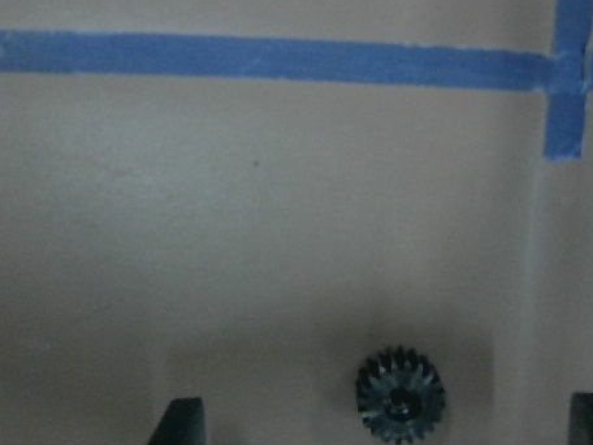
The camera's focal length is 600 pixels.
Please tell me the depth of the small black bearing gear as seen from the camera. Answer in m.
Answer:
Roughly 0.155m from the viewpoint.
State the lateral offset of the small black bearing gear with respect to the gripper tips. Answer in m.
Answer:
0.004m right, more or less.
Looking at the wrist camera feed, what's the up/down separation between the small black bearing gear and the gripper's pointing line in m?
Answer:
Go 0.006m up.
